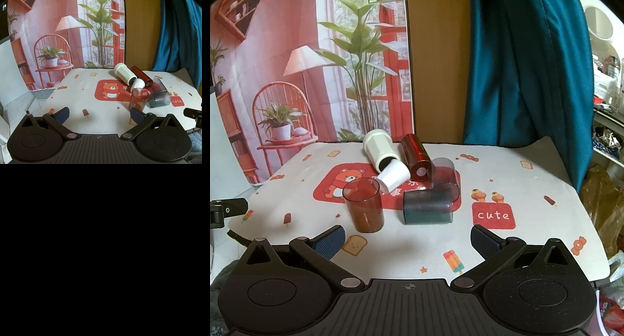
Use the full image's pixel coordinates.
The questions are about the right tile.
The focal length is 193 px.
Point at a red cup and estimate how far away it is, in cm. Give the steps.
Location: (419, 161)
Endpoints: (406, 161), (428, 155)
Size in pixels = sqrt((428 - 406)^2 + (161 - 155)^2) = 23 px
Actual size: about 5.8 cm
Depth = focal length * actual size / size in pixels = 193 * 5.8 / 23 = 48.7 cm
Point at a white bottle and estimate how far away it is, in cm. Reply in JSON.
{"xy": [378, 149], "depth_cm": 49.6}
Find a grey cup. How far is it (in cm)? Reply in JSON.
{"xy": [429, 207], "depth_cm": 34.8}
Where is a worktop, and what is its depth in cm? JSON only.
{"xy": [534, 181], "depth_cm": 45.7}
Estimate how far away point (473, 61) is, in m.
0.470
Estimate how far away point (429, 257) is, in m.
0.314
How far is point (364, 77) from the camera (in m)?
0.732
